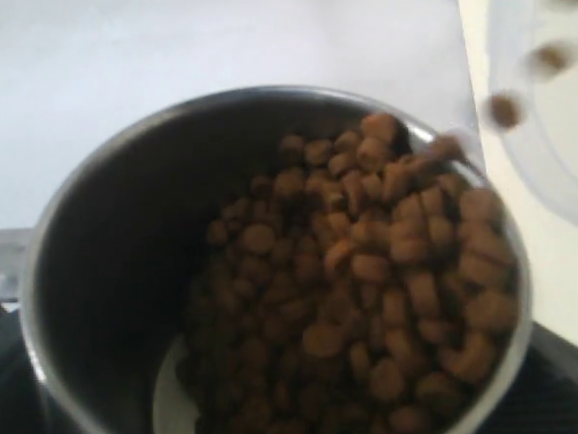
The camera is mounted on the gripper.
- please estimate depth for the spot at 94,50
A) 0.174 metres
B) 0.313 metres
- B
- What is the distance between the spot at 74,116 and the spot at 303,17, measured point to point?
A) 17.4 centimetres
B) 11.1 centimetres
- A
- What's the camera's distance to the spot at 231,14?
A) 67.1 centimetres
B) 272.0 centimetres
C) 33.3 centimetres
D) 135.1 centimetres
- C
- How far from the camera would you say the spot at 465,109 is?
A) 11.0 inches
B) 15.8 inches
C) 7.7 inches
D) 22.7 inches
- B
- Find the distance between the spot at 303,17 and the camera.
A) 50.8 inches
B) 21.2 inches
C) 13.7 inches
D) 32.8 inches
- C
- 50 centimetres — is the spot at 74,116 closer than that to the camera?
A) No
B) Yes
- B
